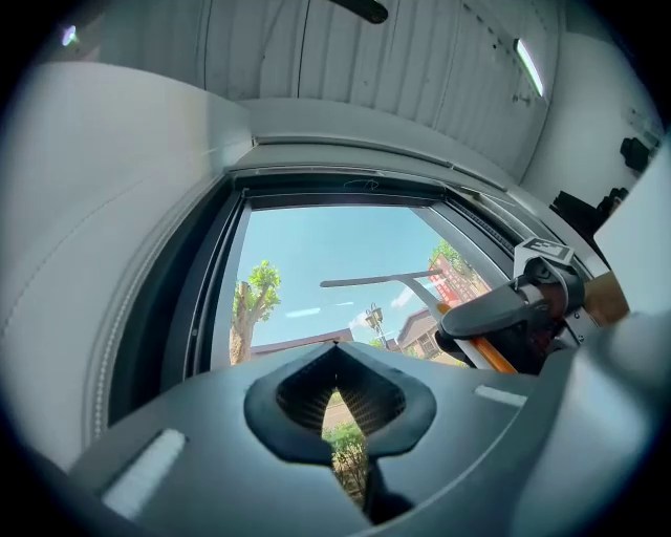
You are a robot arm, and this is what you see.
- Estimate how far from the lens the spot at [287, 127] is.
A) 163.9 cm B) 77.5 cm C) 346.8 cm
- B
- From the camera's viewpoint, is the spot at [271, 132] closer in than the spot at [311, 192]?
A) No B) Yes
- A
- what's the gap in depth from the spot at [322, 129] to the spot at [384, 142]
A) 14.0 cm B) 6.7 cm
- A
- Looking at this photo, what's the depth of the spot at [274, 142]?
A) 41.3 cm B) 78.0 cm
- B
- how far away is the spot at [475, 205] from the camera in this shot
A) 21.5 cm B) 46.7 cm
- B
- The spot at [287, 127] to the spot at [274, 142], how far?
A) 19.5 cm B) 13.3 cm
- B
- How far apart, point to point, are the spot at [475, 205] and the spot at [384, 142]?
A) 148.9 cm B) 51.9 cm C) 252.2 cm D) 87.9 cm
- D
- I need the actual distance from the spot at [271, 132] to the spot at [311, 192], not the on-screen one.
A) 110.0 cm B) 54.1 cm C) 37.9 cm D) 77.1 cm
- D
